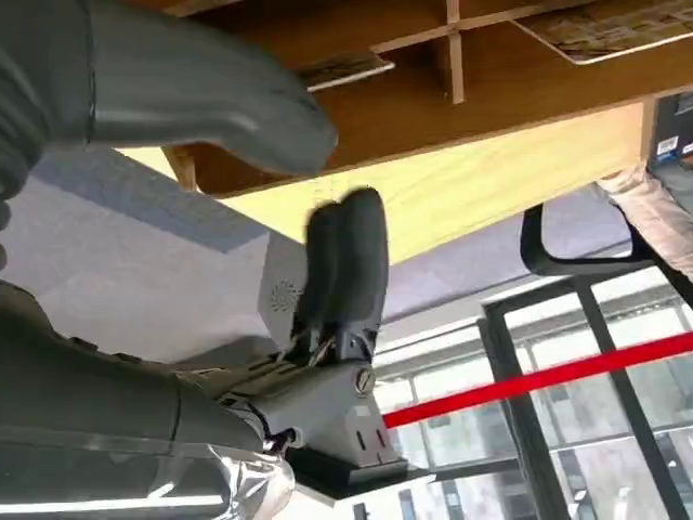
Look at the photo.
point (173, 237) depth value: 6.4 ft
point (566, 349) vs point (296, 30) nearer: point (296, 30)
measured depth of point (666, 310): 10.4 ft
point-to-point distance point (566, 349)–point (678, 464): 2.9 ft
